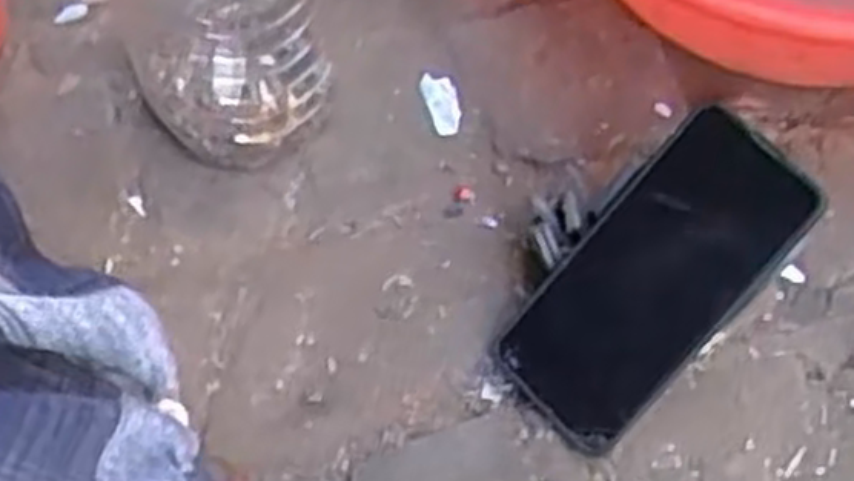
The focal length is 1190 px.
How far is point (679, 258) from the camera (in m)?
0.528
